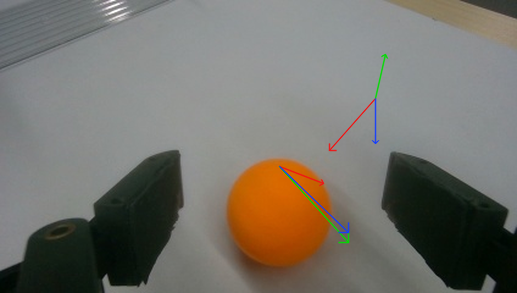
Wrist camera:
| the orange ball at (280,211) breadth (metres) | 0.039 |
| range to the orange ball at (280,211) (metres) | 0.090 |
